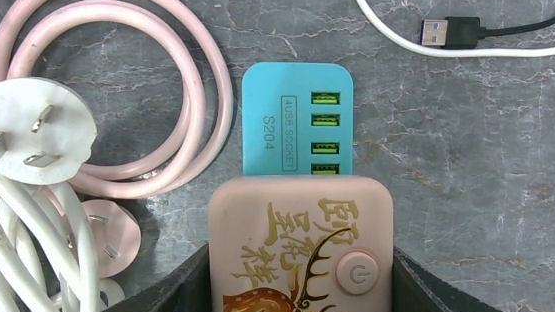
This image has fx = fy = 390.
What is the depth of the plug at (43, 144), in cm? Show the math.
Real size ≈ 3.4 cm
Endpoints: (43, 79), (43, 184)
Size in the image = 184 − 79 = 105 px
Distance from the camera = focal length × real size ÷ size in the image = 390 × 3.4 ÷ 105 = 12.6 cm
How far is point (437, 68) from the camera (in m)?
0.204
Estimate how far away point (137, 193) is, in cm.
18.0
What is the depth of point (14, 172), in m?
0.126
